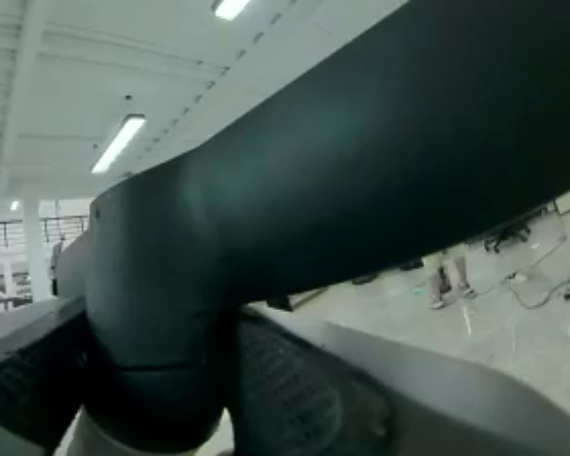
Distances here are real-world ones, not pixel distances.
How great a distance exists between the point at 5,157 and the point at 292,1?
314.0 centimetres

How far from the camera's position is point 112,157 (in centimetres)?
282.4

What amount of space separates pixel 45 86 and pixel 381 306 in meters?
4.552

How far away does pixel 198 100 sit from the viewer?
3.029 metres

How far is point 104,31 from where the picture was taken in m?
1.535

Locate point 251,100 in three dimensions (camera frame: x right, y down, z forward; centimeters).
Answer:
(-34.6, -155.2, 362.6)

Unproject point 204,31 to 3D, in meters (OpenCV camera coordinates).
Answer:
(-0.538, -1.539, 2.053)

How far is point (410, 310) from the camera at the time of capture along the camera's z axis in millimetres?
3715

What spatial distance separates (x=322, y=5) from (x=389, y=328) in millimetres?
3080

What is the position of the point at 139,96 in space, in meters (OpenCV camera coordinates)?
(-1.318, -1.228, 2.479)

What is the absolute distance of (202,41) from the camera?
2.163m

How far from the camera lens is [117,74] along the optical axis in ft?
6.643

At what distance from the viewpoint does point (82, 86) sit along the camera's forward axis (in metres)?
1.937

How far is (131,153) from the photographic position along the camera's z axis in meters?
3.583

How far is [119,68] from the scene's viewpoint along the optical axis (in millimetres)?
1965
